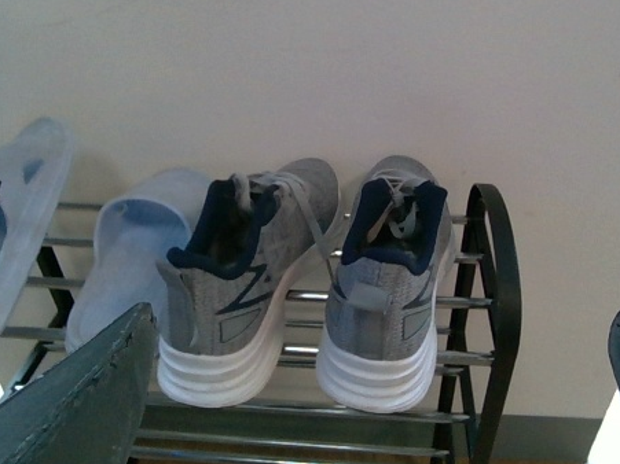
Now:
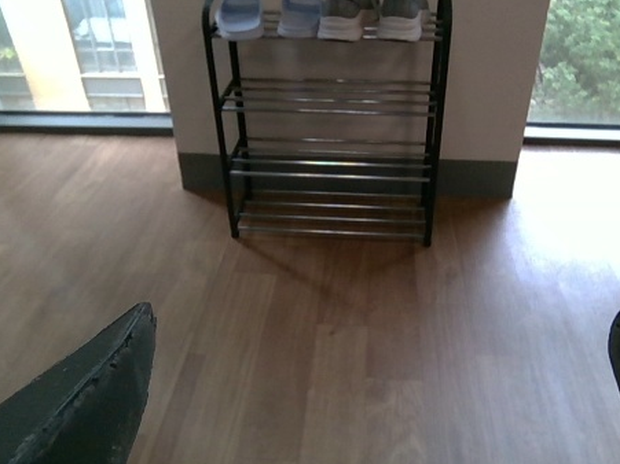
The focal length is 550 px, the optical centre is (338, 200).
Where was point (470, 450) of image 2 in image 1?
hidden
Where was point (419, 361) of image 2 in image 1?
hidden
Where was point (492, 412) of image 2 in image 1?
hidden
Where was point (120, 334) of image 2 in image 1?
on the gripper
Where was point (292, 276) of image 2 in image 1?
hidden
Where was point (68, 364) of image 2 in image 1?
on the gripper
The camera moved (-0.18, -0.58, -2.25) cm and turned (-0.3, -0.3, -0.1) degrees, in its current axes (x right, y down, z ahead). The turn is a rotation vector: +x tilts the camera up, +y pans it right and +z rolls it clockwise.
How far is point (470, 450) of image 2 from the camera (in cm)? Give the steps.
In image 1: hidden, so can't triangulate
Depth by eye ≈ 83.8 cm
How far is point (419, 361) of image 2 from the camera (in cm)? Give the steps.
In image 1: hidden, so can't triangulate
Depth by eye ≈ 98.2 cm
